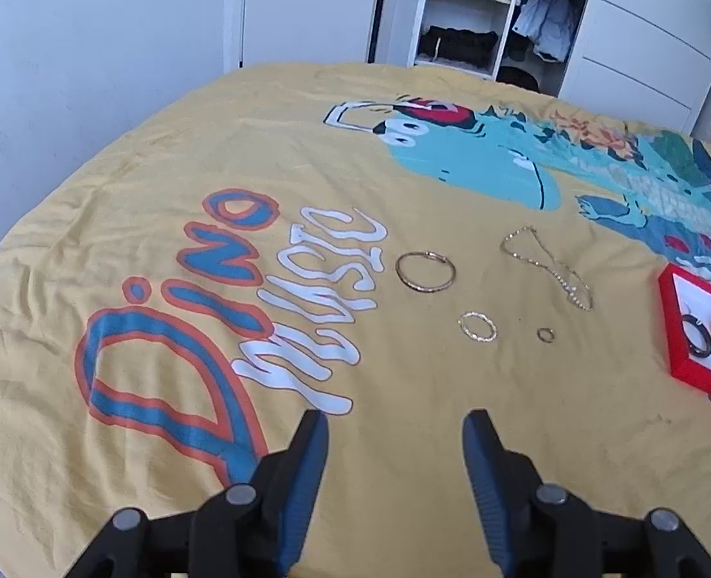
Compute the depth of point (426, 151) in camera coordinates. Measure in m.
Depth: 0.680 meters.
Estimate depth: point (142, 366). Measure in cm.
It's about 31.4 centimeters away.
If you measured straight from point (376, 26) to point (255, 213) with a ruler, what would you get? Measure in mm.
Looks like 1819 millimeters.
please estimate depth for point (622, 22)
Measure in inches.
Point (622, 22) sits about 42.5 inches away.
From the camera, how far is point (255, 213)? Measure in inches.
I'd estimate 19.4 inches.
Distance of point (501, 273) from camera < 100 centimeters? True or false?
true
